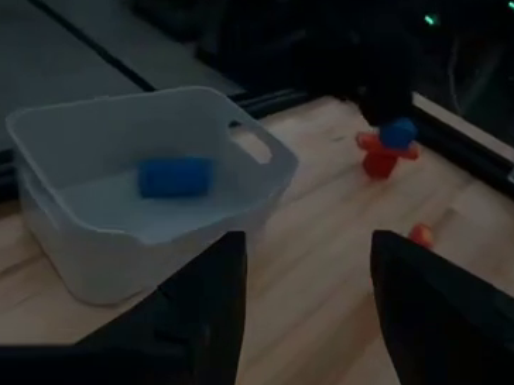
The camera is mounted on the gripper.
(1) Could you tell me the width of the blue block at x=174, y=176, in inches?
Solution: 1.5 inches
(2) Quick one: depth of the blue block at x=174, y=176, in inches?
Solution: 16.3 inches
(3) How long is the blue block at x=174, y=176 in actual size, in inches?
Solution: 2.7 inches
